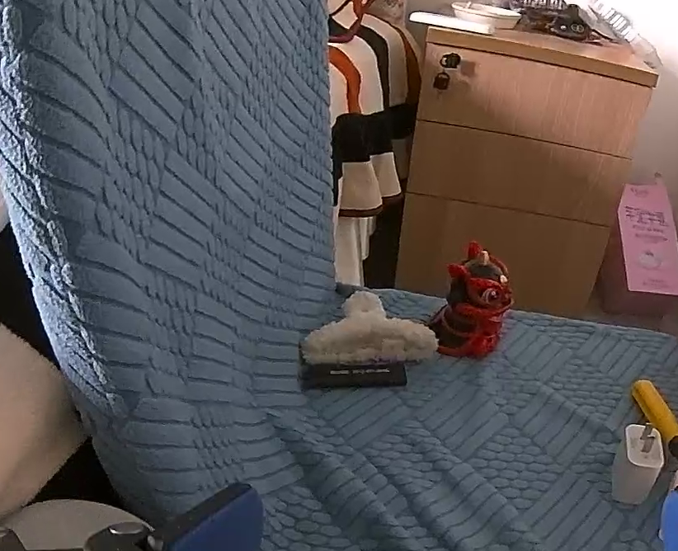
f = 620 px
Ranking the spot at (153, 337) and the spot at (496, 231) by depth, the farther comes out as the spot at (496, 231).
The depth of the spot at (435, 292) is 48.7 inches.
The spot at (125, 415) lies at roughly 10.7 inches from the camera.
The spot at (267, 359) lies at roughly 18.5 inches from the camera.
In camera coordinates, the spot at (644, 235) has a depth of 50.5 inches.
